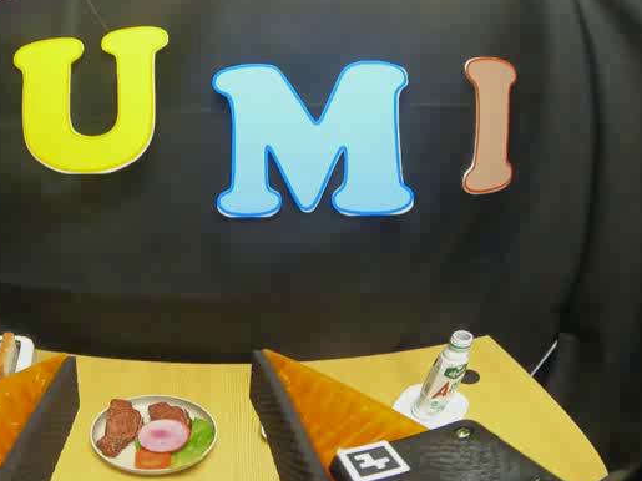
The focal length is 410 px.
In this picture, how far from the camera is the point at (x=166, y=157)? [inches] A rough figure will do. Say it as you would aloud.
Twenty-five inches
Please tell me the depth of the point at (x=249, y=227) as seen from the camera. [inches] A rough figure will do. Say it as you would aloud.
Twenty-eight inches
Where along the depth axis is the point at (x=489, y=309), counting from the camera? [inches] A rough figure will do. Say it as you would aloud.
Thirty-seven inches
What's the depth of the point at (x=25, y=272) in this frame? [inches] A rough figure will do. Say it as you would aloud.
Twenty-five inches
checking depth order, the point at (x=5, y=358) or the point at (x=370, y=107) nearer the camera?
The point at (x=5, y=358)
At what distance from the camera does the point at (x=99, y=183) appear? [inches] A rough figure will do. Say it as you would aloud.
Twenty-five inches
